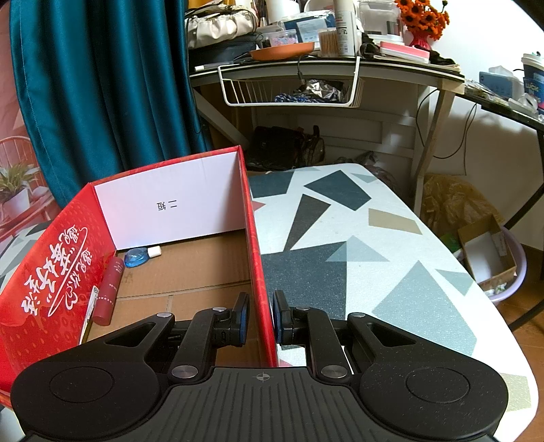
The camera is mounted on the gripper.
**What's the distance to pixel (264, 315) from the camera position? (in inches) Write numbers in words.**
Four inches

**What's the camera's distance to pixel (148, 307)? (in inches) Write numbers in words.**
Eleven inches

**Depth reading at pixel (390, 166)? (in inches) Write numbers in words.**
Forty inches

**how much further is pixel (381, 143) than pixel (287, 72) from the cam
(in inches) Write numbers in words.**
Eighteen inches

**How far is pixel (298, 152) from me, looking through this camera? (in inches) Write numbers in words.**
Thirty-six inches

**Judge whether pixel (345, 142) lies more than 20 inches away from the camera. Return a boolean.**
True

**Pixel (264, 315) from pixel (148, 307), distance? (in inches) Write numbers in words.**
Nine inches

